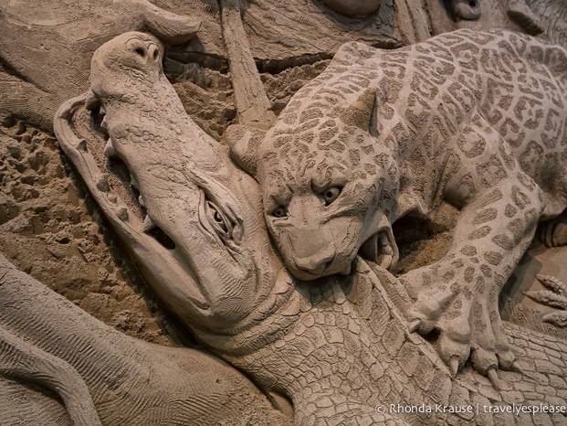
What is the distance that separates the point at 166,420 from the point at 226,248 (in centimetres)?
45

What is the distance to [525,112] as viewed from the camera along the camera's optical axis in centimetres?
205

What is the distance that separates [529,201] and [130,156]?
1.24 m

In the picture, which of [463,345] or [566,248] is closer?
[463,345]

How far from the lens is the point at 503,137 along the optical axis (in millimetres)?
1989

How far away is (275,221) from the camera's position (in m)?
1.53

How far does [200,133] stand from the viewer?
1.67 m

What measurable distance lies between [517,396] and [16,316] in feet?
4.15

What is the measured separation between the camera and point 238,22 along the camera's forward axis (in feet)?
6.95

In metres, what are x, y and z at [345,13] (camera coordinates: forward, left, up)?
(2.41, -0.26, 0.84)

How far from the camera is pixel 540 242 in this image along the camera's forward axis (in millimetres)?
2304

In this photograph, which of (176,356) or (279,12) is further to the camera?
(279,12)

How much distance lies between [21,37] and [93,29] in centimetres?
21

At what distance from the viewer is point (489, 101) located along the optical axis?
2.04m

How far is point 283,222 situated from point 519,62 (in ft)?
4.22

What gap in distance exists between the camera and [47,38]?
68.6 inches

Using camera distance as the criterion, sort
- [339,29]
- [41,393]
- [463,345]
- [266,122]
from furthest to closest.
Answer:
[339,29]
[266,122]
[463,345]
[41,393]

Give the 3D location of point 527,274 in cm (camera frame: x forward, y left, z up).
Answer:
(210, -90, -23)

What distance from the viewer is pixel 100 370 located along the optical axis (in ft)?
4.42

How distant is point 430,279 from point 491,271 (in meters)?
0.19

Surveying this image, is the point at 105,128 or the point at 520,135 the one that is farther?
the point at 520,135

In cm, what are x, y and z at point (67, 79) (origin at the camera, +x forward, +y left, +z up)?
(172, 65, 40)

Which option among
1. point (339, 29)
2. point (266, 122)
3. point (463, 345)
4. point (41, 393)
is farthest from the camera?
point (339, 29)
